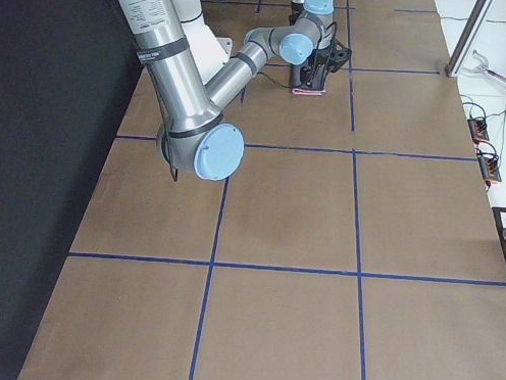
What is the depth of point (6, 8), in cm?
83.9
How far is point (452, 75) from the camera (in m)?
1.414
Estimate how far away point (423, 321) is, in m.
0.937
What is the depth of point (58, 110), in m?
1.090
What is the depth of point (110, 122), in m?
1.428
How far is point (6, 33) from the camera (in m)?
0.844
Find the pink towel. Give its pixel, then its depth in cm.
(297, 91), 137.8 cm
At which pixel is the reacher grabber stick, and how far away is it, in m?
(484, 67), 1.594 m
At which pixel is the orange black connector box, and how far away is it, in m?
(477, 127), 1.381 m
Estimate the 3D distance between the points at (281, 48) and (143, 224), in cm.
62.8
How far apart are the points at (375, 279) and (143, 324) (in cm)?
60.2
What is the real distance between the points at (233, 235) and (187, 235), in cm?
13.0
